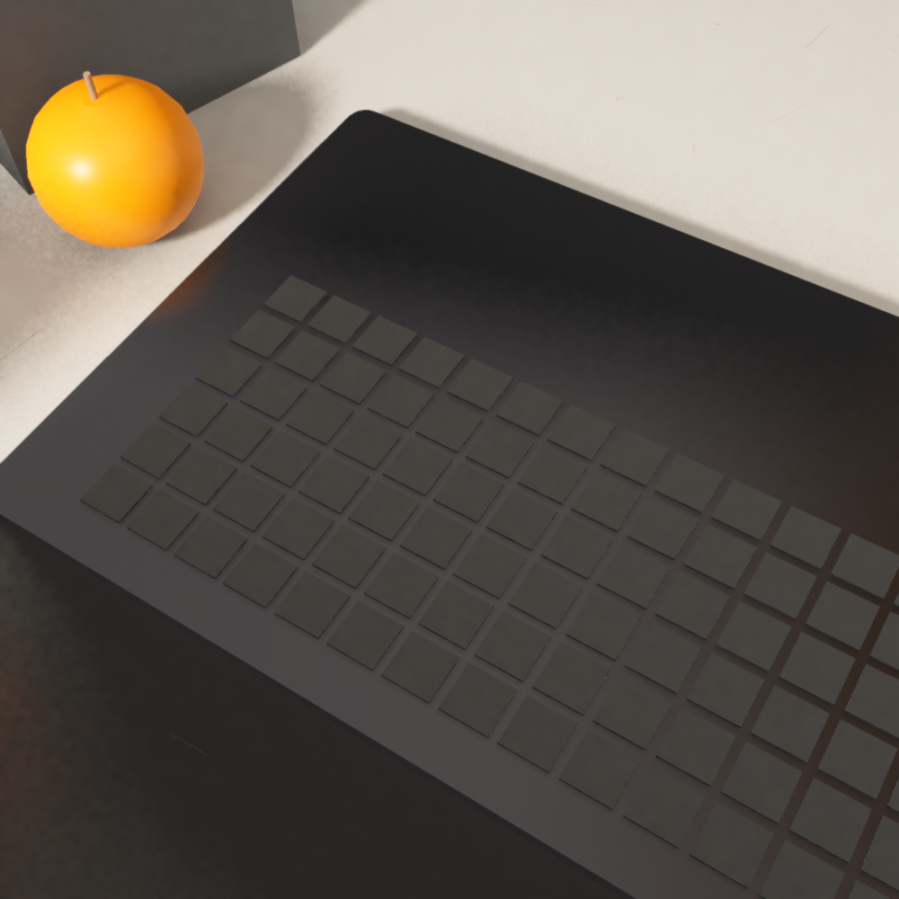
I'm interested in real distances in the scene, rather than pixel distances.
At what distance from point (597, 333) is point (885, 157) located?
15.6cm

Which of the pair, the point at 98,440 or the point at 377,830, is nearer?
the point at 377,830

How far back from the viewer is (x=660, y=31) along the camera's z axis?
0.52 metres

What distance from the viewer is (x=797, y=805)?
308mm

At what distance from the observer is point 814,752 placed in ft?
1.04

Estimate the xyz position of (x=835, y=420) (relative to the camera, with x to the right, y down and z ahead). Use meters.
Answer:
(0.124, -0.009, 0.378)

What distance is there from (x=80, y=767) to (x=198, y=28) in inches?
13.93

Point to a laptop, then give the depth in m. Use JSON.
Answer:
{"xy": [458, 563], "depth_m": 0.353}

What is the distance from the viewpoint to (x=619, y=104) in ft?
1.60

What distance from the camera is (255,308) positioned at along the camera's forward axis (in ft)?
1.36

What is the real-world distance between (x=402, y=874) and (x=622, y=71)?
37.7cm

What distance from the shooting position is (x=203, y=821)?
20.1cm

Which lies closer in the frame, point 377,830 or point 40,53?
point 377,830

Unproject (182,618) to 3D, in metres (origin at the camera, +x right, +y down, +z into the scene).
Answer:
(-0.078, 0.049, 0.345)

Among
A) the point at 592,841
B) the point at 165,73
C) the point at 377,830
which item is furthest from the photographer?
the point at 165,73

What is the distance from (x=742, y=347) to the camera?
39.7 centimetres

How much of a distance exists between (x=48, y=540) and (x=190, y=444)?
53 millimetres

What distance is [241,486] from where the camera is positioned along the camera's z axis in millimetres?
370
